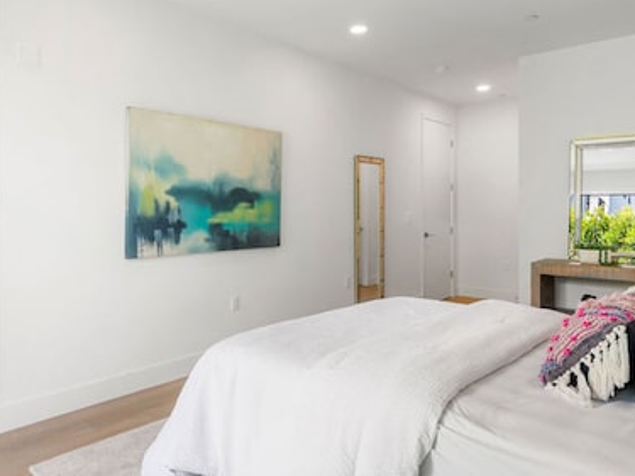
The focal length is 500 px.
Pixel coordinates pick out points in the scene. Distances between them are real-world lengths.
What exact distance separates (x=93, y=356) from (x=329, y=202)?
8.38 feet

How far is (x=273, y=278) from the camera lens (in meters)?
4.25

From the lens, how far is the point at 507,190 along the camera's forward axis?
660 cm

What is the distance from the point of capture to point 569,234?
4593mm

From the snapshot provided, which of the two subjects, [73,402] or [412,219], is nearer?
[73,402]

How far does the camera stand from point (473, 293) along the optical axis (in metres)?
6.96

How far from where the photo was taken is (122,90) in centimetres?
309

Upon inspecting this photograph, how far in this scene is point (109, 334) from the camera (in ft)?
10.2

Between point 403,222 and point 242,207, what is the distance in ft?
8.32

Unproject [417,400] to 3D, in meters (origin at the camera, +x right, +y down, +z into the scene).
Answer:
(0.26, 0.44, 1.42)

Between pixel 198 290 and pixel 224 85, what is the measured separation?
1563 mm

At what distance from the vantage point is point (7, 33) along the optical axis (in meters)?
2.54

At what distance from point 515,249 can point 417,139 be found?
6.24ft

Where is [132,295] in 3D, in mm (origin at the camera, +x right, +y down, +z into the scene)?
(-1223, 378, 3221)

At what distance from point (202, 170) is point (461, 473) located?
2758 millimetres

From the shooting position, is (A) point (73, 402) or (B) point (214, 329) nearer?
(A) point (73, 402)

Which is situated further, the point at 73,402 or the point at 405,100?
the point at 405,100

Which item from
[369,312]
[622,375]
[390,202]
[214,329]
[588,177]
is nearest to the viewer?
[622,375]

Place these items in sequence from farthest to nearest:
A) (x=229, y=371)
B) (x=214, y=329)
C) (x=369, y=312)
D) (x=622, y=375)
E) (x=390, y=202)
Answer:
(x=390, y=202) → (x=214, y=329) → (x=369, y=312) → (x=229, y=371) → (x=622, y=375)

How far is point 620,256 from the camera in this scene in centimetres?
445

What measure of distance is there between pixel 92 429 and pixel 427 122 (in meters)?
5.06

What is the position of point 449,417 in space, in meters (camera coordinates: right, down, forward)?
(0.35, 0.48, 1.42)

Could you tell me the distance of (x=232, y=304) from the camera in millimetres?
3918
